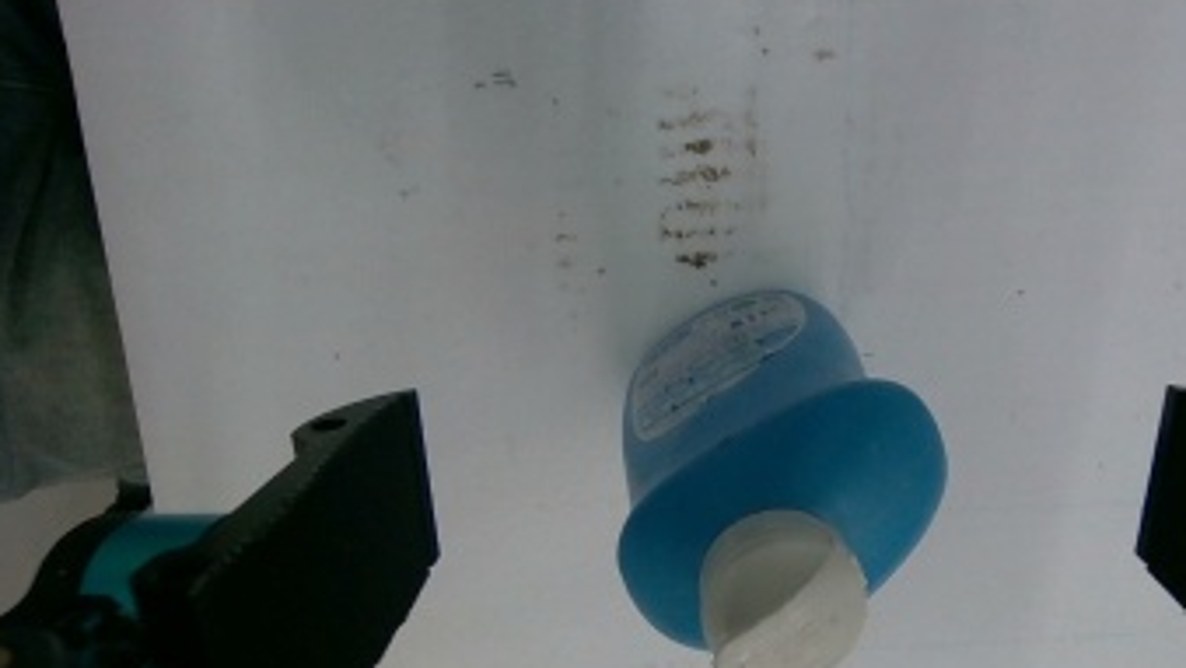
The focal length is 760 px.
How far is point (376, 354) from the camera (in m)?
0.321
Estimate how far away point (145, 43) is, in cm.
28.6
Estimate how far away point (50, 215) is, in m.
0.383
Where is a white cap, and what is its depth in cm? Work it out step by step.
Position in the image: (781, 571)
Opposite edges: (705, 621), (864, 581)
Apparent size = sqrt((864 - 705)**2 + (621 - 581)**2) = 164 px
Actual size ~ 3.2 cm
Distance from the camera = focal length * actual size / apparent size = 760 * 3.2 / 164 = 14.8 cm
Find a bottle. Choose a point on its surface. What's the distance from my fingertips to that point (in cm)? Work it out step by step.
Where the fingertips would meet: at (762, 414), depth ~ 11.2 cm
Bottle: at (781, 449), depth ~ 16.8 cm
Forward = object depth - fingertip depth = 16.8 - 11.2 = 5.6 cm
Right of the fingertips ~ 0.9 cm
Down from the fingertips ~ 1.1 cm
Total distance = sqrt(forward**2 + right**2 + down**2) = sqrt(5.6**2 + 0.9**2 + 1.1**2) = 5.8 cm
